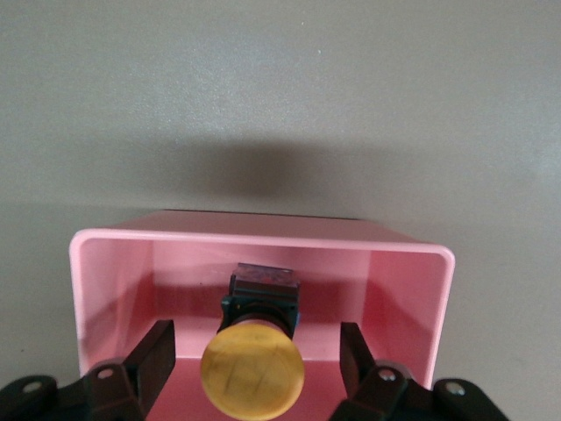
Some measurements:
Work out how far the gripper fingertips are from the yellow button located at (252, 372). (in inches) Format: JSON
=> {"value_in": 1.7}
